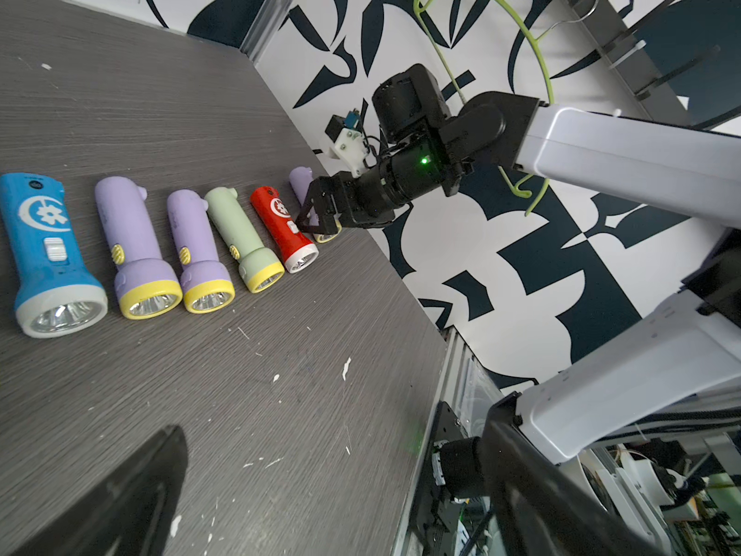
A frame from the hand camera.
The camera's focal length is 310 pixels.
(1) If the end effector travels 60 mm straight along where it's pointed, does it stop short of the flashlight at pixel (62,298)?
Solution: yep
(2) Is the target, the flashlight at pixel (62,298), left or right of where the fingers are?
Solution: left
